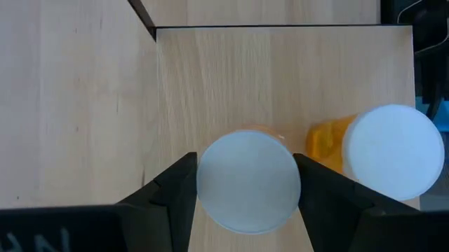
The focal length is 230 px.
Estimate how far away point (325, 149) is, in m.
0.158
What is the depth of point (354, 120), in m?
0.110
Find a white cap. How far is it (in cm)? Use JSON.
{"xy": [248, 183], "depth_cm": 9.3}
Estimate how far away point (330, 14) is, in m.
0.220
